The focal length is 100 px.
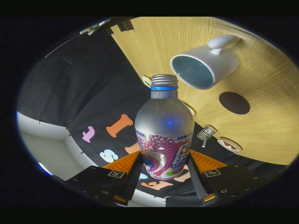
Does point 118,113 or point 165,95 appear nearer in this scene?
point 165,95

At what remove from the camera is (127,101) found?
26.85 inches

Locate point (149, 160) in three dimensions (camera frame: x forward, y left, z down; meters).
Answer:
(0.106, 0.002, 0.064)

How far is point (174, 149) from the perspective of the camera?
91mm

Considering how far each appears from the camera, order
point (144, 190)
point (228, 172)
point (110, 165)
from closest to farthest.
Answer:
point (228, 172)
point (110, 165)
point (144, 190)

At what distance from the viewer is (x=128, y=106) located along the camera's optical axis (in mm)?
680

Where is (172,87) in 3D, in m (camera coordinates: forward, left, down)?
(0.093, -0.022, -0.027)

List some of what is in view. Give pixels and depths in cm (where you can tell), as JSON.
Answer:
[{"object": "white mug", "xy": [209, 63], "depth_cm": 7.4}, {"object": "wooden table", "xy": [270, 124]}, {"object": "silvery aluminium bottle", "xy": [164, 131], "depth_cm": 8.4}, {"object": "pale floor", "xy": [50, 146]}, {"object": "round dark brown coaster", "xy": [234, 102], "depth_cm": 16.1}, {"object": "round sticker", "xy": [230, 145]}]

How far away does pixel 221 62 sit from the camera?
0.244 feet

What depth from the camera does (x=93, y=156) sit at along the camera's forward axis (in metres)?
0.728

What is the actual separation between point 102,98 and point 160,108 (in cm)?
70.8

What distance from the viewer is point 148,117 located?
0.091 meters

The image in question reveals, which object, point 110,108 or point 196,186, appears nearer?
point 196,186

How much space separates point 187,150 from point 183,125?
4.0cm

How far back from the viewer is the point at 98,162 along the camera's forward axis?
0.713 metres

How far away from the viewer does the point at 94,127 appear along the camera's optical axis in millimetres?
706

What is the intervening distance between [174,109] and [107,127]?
2.286 ft

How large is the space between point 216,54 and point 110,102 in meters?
0.708
